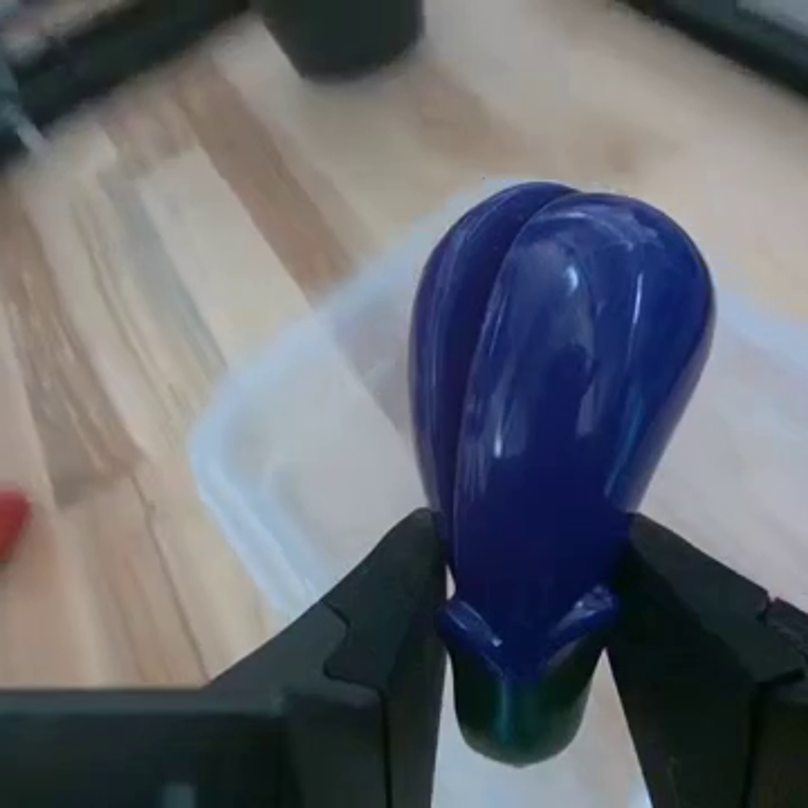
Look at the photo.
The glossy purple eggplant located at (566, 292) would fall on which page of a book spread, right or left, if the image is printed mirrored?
left
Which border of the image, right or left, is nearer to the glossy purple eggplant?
right
